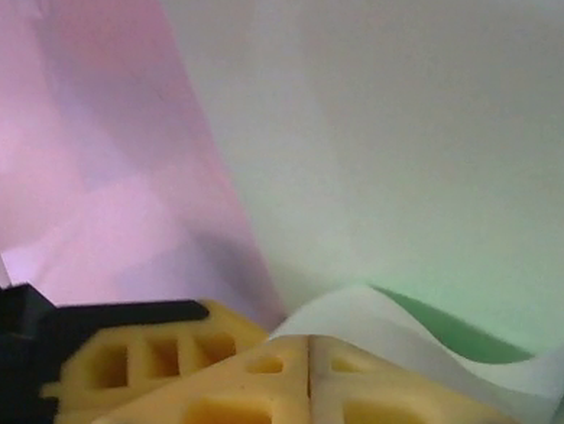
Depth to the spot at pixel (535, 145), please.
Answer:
7.5cm
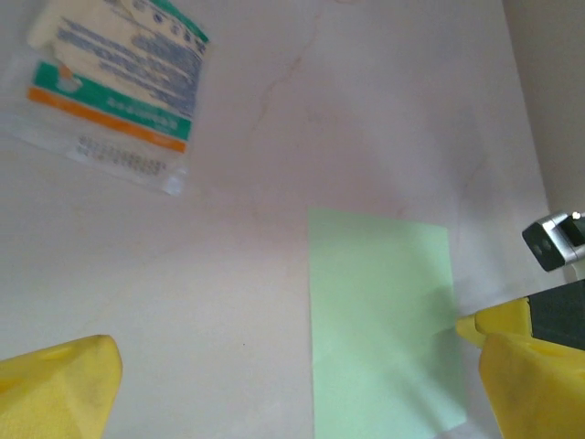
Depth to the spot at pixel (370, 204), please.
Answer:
32.2cm
